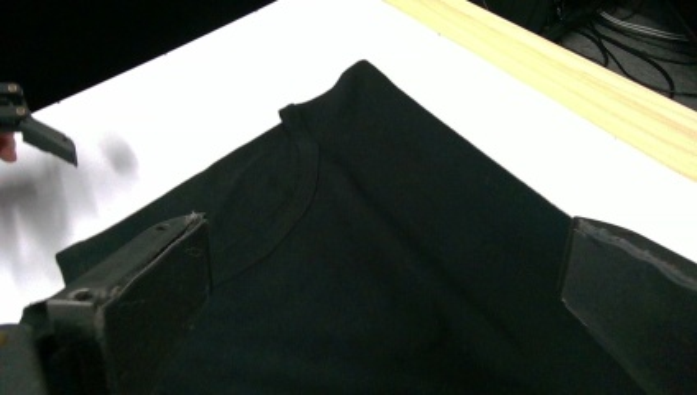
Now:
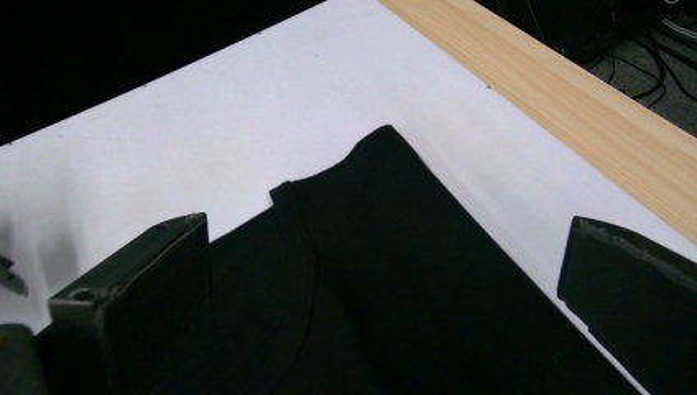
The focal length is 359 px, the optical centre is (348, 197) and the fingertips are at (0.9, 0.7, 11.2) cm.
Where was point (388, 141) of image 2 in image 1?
[366, 72]
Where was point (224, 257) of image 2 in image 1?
[249, 156]
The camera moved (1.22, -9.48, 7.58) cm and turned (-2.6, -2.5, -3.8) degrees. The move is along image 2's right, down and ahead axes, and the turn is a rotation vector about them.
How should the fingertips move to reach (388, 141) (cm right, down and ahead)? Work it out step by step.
Same point in image 1: (366, 72)
Lens distortion: small
Corrected for the turn = (366, 72) rotated by (2.6, 2.5, 3.8) degrees = (391, 55)
Shift in y = 55 - 141 = -86 px
Pixels from centre = 55 - 197 = -142 px
Depth = (focal length * move down - pixels from centre * move ahead) / shift = (359 * (-9.48) - (-142) * 7.58) / (-86) = (-3403.32 - (-1076.36)) / (-86) = -2326.96 / (-86) = 27.1 cm
Right of the camera = (x - centre x) * depth / focal length = (388 - 348) * 27.1 / 359 = 3.0 cm
Down from the camera = (y - centre y) * depth / focal length = (141 - 197) * 27.1 / 359 = -4.2 cm
From the fingertips = (right, down, depth) - fingertips = (3.0, -4.2, 27.1) - (0.9, 0.7, 11.2) = (2.1, -4.9, 15.9) cm
Is that point where the fingertips would close? no
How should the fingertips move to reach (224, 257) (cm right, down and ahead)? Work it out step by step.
Same point in image 1: (249, 156)
Lens distortion: small
Corrected for the turn = (249, 156) rotated by (2.6, 2.5, 3.8) degrees = (269, 134)
Shift in y = 134 - 257 = -123 px
Pixels from centre = 134 - 197 = -63 px
Depth = (focal length * move down - pixels from centre * move ahead) / shift = (359 * (-9.48) - (-63) * 7.58) / (-123) = (-3403.32 - (-477.54)) / (-123) = -2925.78 / (-123) = 23.8 cm
Right of the camera = (x - centre x) * depth / focal length = (224 - 348) * 23.8 / 359 = -8.2 cm
Down from the camera = (y - centre y) * depth / focal length = (257 - 197) * 23.8 / 359 = 4.0 cm
From the fingertips = (right, down, depth) - fingertips = (-8.2, 4.0, 23.8) - (0.9, 0.7, 11.2) = (-9.1, 3.3, 12.6) cm
Is that point where the fingertips would close? no
